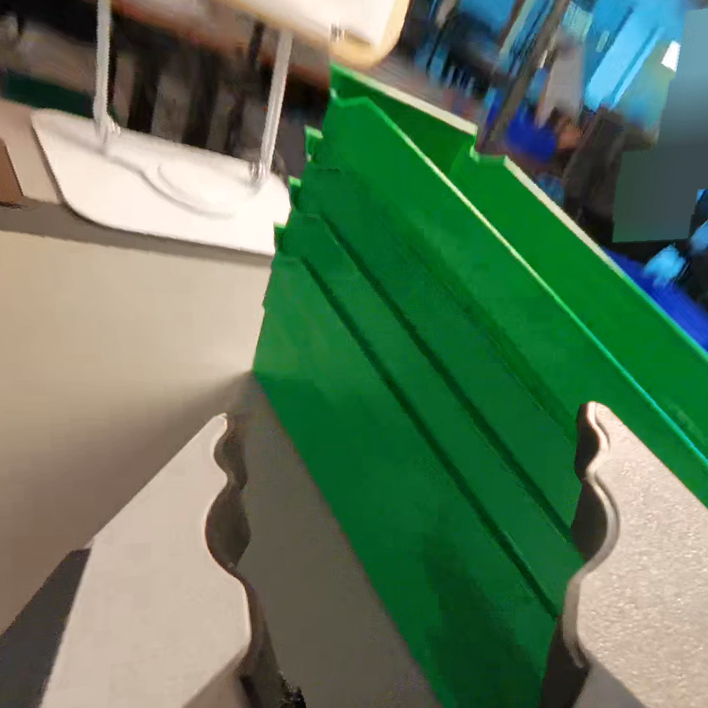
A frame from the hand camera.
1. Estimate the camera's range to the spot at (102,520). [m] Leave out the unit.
0.25
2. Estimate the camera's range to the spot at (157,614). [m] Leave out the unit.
0.07
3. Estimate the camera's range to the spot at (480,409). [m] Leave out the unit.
0.22
